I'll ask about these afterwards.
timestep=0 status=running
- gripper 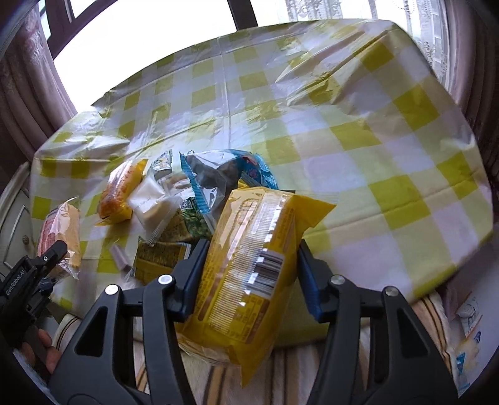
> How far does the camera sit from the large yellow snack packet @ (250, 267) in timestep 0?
approx. 86 millimetres
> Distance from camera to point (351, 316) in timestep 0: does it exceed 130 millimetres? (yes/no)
no
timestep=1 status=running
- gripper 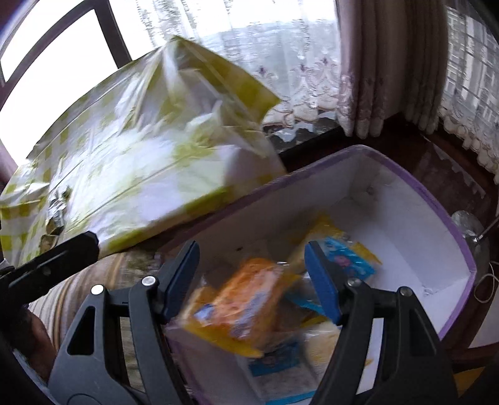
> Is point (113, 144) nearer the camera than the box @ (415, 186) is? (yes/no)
no
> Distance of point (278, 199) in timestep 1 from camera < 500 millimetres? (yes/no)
yes
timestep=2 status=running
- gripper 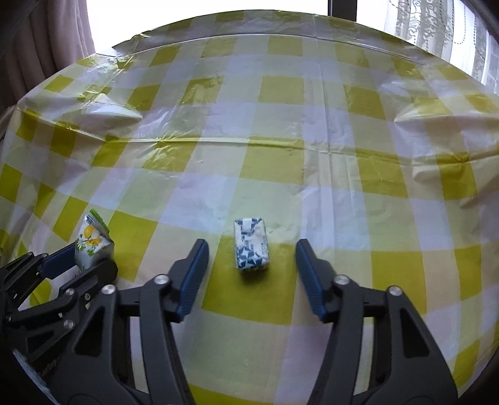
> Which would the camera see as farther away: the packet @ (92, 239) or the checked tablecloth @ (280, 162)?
the checked tablecloth
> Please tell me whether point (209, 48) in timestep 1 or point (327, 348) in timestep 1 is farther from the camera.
point (209, 48) in timestep 1
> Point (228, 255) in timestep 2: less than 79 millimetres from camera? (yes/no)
no
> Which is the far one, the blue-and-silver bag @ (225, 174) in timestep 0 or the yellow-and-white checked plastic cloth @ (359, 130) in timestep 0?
the yellow-and-white checked plastic cloth
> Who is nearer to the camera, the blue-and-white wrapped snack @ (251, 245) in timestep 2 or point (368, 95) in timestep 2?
the blue-and-white wrapped snack @ (251, 245) in timestep 2
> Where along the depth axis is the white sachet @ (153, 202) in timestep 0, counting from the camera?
approx. 163 millimetres
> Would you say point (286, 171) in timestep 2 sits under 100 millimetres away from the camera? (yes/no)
no
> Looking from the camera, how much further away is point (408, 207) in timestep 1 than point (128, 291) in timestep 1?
approx. 129 millimetres
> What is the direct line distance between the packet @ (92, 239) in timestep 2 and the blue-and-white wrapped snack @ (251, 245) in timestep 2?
approx. 118 millimetres
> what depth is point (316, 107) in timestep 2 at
approx. 201 millimetres
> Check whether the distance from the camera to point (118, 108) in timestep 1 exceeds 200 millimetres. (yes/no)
yes
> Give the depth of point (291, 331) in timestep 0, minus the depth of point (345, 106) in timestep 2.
-91 millimetres
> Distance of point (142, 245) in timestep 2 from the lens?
approx. 131 millimetres
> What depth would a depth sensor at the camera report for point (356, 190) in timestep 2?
approx. 150 millimetres
